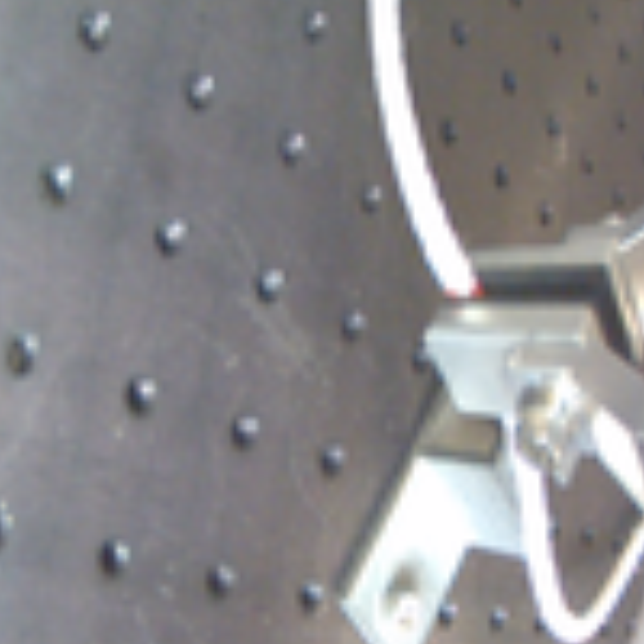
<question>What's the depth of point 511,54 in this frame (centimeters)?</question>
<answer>Approx. 20.1 cm.</answer>
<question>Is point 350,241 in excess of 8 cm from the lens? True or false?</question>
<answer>True.</answer>
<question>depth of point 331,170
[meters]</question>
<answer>Approx. 0.155 m.</answer>
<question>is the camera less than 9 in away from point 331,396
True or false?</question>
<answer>True.</answer>
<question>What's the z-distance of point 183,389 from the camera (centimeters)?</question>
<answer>Approx. 13.1 cm.</answer>
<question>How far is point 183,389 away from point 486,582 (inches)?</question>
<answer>Approx. 4.1 in.</answer>
